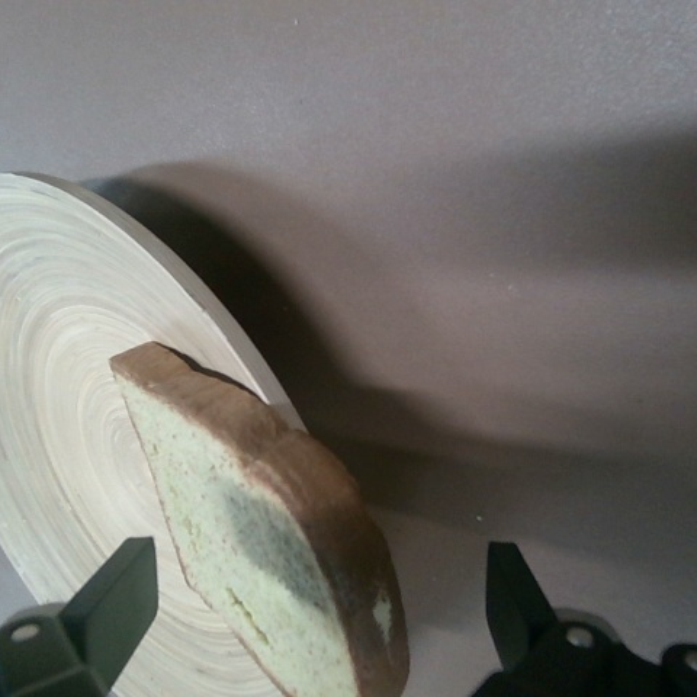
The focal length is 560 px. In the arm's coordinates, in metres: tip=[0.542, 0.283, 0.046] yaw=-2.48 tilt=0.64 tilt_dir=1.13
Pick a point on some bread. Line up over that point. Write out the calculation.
Bread: pixel (278, 530)
Going straight down, the gripper lands at: (326, 555)
Error right in the image ≈ -0.005 m
Error up in the image ≈ 0.016 m
Image right, in the arm's axes = (cos(yaw), sin(yaw)) = (cos(-2.48), sin(-2.48)) = (-0.789, -0.614)
Image up, in the arm's axes = (-sin(yaw), cos(yaw)) = (0.614, -0.789)
Move = error right × image right + error up × image up = -0.005 × (-0.789, -0.614) + 0.016 × (0.614, -0.789) = (0.014, -0.010) m
Target = tip + move = (0.542, 0.283) + (0.014, -0.010) = (0.556, 0.273) m
Distance to move = √(0.014² + (-0.010)²) = 0.017 m
Already lined up (within 0.02 m)? 0.017 < 0.02, so yes
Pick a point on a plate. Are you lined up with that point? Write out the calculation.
Plate: pixel (12, 334)
Going straight down, the gripper lands at: (326, 555)
Error right in the image ≈ -0.226 m
Error up in the image ≈ 0.015 m
Image right, in the arm's axes = (cos(yaw), sin(yaw)) = (cos(-2.48), sin(-2.48)) = (-0.789, -0.614)
Image up, in the arm's axes = (-sin(yaw), cos(yaw)) = (0.614, -0.789)
Move = error right × image right + error up × image up = -0.226 × (-0.789, -0.614) + 0.015 × (0.614, -0.789) = (0.188, 0.127) m
Target = tip + move = (0.542, 0.283) + (0.188, 0.127) = (0.730, 0.410) m
Distance to move = √(0.188² + 0.127²) = 0.227 m
Lined up (within 0.02 m)? 0.227 ≥ 0.02, so no
